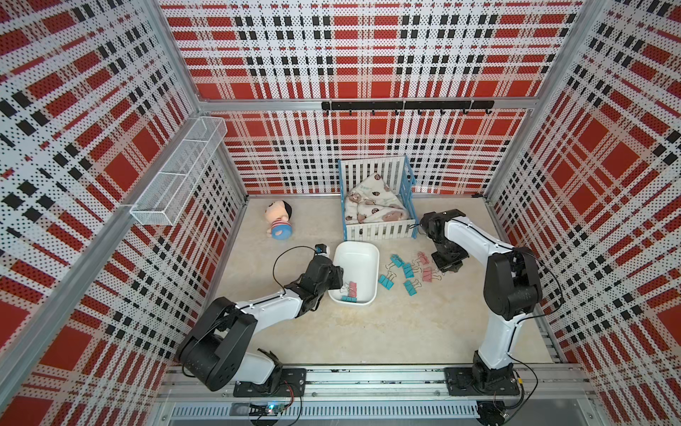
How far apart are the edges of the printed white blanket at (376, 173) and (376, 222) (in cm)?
22.7
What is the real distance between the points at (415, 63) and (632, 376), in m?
1.025
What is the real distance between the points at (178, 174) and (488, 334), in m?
0.946
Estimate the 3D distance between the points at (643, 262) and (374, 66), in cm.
88.3
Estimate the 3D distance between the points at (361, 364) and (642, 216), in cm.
81.0
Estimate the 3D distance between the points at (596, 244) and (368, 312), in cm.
69.2
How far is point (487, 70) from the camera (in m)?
0.848
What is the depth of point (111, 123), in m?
0.609
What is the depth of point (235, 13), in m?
0.728
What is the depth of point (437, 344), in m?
0.823
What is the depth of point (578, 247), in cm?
78.3
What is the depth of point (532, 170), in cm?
98.5
